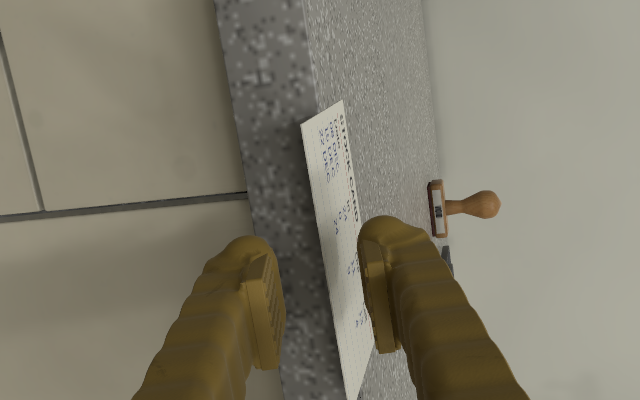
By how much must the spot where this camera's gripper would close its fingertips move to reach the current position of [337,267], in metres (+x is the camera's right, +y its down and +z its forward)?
(0.007, -0.002, 0.027)

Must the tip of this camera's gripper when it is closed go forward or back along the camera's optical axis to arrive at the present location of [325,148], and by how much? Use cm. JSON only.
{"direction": "forward", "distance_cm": 2.6}

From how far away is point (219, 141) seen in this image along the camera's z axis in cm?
31.5

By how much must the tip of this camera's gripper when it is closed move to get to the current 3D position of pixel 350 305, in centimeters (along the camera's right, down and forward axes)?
(1.4, 1.7, 4.4)

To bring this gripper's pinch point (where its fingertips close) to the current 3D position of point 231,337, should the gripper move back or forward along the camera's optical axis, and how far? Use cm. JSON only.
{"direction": "back", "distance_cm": 6.3}

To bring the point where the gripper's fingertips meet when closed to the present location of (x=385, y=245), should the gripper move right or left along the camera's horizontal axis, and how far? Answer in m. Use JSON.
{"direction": "right", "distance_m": 0.023}

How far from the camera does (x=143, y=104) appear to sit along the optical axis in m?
0.321

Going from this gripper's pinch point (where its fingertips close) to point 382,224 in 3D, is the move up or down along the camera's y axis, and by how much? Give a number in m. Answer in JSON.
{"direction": "up", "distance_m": 0.022}

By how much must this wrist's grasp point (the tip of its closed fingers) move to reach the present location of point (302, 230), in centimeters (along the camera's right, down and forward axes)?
(-0.8, -1.7, 4.0)

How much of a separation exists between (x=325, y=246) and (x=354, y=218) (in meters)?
0.059

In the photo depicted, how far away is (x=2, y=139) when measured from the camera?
0.348 m

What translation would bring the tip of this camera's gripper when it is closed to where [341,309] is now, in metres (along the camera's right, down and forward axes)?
(0.009, 0.016, 0.028)

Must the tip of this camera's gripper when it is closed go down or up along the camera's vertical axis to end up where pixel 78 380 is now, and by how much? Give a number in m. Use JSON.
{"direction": "down", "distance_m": 0.081}

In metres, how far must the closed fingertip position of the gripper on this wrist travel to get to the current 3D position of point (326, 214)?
0.031

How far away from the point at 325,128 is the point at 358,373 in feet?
0.372

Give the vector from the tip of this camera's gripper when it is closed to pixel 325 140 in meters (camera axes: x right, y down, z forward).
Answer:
(0.002, -0.057, 0.027)

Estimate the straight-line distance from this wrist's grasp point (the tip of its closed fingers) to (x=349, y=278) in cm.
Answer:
4.9

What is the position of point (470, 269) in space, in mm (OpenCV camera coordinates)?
(223, 103, 895)

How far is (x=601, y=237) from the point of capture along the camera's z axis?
83.9cm

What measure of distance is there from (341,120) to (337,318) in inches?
3.80
